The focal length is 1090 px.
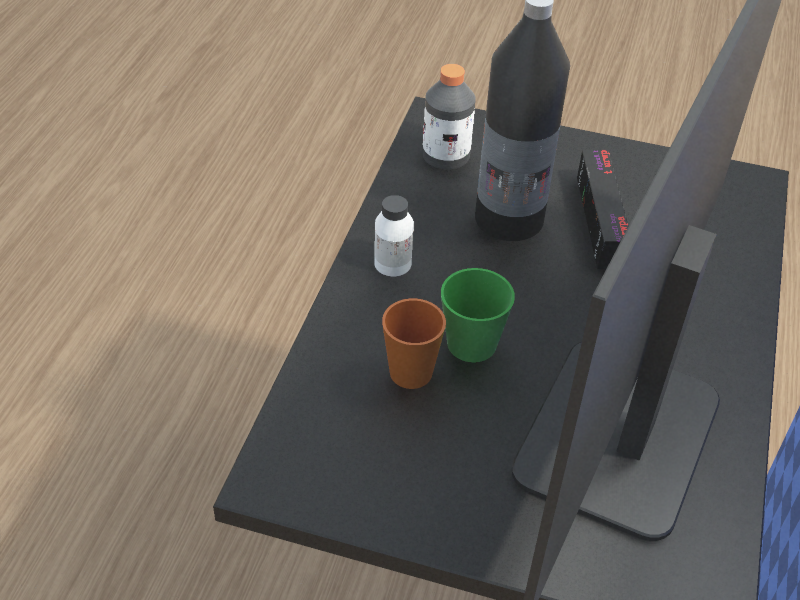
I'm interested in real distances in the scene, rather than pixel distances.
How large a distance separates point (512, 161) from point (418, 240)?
0.532 feet

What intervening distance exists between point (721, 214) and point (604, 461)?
448 millimetres

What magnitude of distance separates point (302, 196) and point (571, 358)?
5.533ft

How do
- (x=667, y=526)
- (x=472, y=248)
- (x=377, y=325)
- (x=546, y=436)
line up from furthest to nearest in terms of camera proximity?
(x=472, y=248) → (x=377, y=325) → (x=546, y=436) → (x=667, y=526)

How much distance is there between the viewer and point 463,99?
138.2 cm

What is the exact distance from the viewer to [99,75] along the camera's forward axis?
3144mm

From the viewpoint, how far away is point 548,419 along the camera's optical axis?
3.764 feet

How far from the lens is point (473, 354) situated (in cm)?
119.9

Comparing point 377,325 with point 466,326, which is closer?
point 466,326

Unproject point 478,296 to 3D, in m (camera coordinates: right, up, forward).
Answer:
(0.088, 0.004, 1.221)

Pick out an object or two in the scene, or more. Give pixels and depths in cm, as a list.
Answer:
- cup [412,328]: 118.6 cm

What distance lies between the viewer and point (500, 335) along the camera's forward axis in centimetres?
119.7

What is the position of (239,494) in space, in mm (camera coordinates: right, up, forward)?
(-160, -194, 1082)

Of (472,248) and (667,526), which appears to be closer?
(667,526)

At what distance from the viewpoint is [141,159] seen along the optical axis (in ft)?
9.465

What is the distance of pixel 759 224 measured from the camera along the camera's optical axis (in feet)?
4.558

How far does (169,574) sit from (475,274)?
112.2 centimetres

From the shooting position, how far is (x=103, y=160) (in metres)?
2.877
